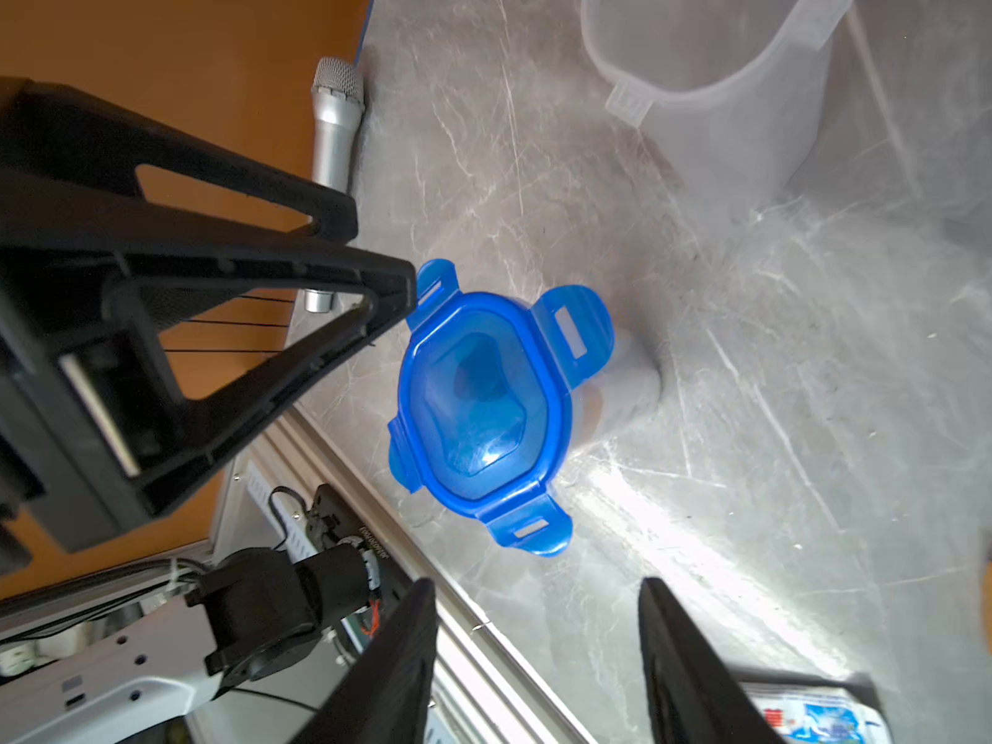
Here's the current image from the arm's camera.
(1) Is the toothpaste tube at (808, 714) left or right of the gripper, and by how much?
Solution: Right by 0.145 meters.
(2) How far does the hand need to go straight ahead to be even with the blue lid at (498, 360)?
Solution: 0.083 meters.
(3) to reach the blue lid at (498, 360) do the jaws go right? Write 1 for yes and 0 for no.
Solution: 0
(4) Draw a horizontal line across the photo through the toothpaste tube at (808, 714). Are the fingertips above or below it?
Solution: Above.
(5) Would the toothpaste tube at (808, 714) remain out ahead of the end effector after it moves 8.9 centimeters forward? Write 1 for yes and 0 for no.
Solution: 0
